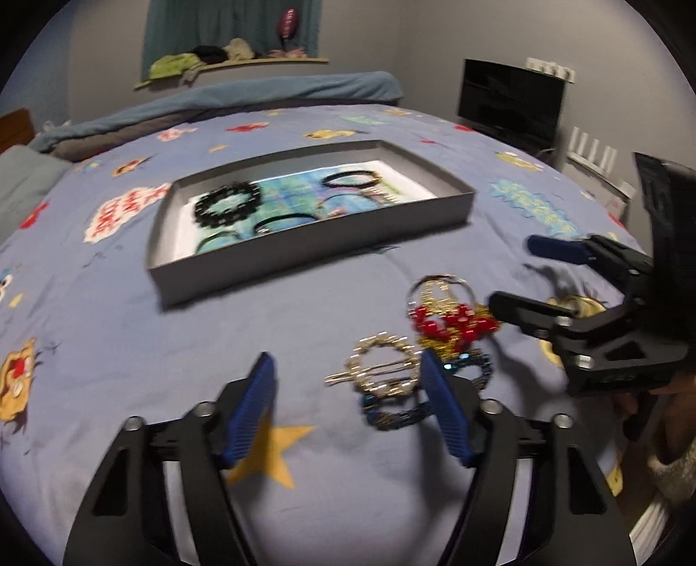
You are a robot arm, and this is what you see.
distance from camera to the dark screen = 1044 mm
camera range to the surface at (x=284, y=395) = 125 mm
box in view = Yes
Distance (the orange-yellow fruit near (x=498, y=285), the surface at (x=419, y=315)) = Not in the image
